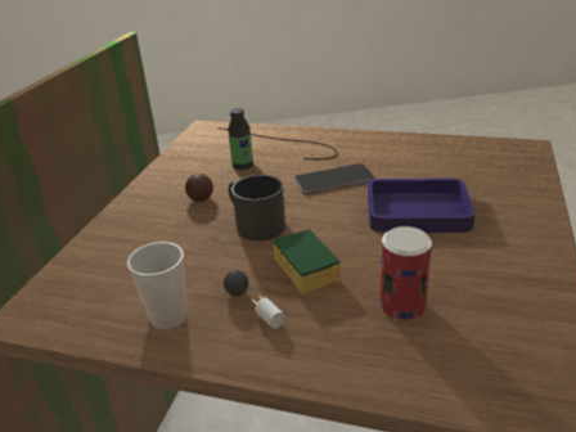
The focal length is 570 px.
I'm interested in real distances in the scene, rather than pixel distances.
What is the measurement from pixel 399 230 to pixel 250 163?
52.5cm

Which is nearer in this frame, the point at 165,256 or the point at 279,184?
the point at 165,256

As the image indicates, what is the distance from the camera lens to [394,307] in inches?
31.53

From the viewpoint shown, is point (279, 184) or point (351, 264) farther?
point (279, 184)

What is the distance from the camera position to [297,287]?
2.893 ft

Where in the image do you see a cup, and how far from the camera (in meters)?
[162, 286], 0.773 meters

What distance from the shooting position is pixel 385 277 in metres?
0.79

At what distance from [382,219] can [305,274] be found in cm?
20.9

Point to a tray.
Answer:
[421,202]

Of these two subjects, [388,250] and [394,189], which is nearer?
[388,250]

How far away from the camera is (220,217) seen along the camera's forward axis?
1.07 m

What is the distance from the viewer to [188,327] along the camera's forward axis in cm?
82.6

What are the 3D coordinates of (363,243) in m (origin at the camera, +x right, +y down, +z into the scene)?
(0.129, 0.048, 0.977)

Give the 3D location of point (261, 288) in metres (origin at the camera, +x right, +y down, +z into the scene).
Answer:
(-0.041, 0.114, 0.891)

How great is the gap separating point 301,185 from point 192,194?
0.720 ft

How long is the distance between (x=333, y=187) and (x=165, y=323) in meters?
0.47

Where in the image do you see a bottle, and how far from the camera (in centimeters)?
[239,140], 119.8 centimeters

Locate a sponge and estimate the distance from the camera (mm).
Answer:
[306, 260], 880 mm

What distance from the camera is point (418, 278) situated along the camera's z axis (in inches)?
30.27

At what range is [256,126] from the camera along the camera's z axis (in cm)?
143.5

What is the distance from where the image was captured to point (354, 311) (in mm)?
834
